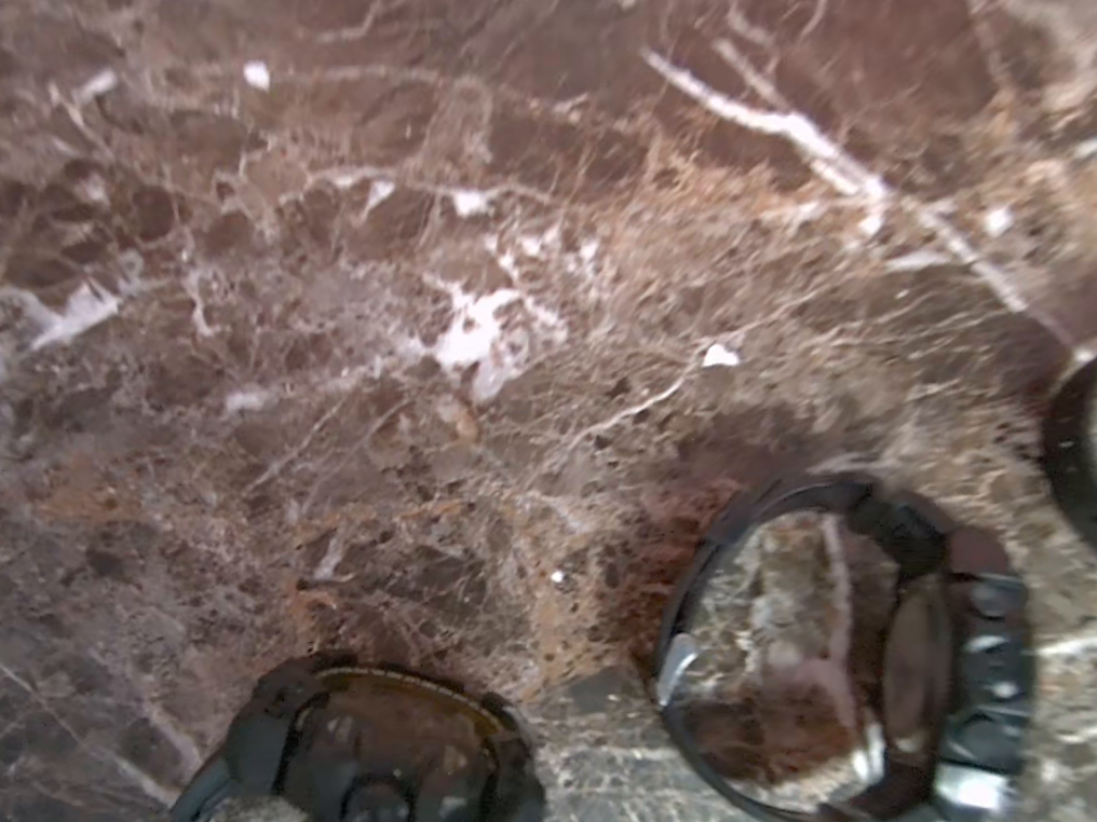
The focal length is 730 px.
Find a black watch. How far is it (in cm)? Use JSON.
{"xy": [961, 661], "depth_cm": 13.7}
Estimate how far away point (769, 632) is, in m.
0.18
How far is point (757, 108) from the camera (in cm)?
20.8
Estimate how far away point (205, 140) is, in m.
0.18
